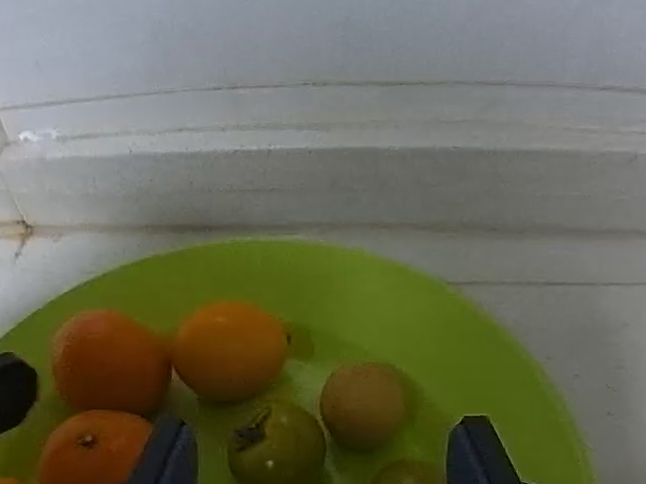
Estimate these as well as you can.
Input: Would a person carrying the yellow-green round fruit located at (361,405) over to the orange located at (104,358) have to move it toward the right or the left side of the photo?
A) left B) right
Output: A) left
Input: For the orange located at (104,358) to end up at the green fruit located at (273,447), does it shift right or left?
A) left B) right
Output: B) right
Input: Given a 1 cm finger opening, is the yellow-green round fruit located at (361,405) too wide?
A) No B) Yes
Output: B) Yes
